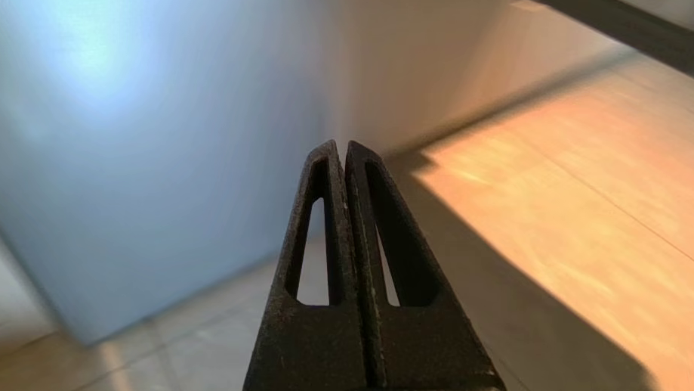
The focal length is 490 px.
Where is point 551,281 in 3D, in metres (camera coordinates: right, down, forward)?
(0.479, 0.200, 1.230)

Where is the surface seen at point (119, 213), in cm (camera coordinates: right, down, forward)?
(-39.9, 3.1, 83.4)

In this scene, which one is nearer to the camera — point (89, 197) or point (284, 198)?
point (89, 197)

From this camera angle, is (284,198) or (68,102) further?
(284,198)

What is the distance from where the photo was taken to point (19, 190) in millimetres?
695

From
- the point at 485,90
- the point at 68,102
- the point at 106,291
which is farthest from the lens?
the point at 485,90

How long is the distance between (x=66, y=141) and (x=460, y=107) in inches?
40.31

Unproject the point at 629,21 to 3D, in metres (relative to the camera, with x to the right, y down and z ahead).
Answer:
(0.222, -0.138, 0.405)

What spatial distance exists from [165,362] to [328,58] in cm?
70.9

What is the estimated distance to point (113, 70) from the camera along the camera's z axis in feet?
2.168

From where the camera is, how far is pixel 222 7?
0.697 meters

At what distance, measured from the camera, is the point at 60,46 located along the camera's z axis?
599 mm

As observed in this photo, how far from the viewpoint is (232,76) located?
2.578 feet

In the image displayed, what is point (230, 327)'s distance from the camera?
1.093 meters

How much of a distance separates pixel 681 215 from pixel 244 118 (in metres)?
1.202

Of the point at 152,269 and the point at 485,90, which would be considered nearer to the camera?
the point at 152,269

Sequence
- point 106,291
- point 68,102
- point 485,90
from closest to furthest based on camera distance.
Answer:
point 68,102 → point 106,291 → point 485,90

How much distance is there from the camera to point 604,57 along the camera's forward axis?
1.706m

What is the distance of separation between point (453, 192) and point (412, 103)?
29.2 cm

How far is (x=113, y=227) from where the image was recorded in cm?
84.4

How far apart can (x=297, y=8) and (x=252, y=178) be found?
0.345 m

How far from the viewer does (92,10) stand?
593mm

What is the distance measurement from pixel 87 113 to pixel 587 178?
4.315 ft
